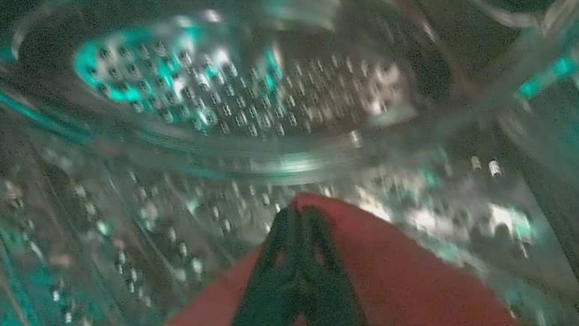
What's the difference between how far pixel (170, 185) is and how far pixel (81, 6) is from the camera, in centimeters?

My estimate is 8.2 cm.

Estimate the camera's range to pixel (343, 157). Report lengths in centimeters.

Looks like 36.2 cm.

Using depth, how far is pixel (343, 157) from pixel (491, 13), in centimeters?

roughly 17.2 cm

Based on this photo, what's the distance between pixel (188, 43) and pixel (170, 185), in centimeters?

My estimate is 13.0 cm.

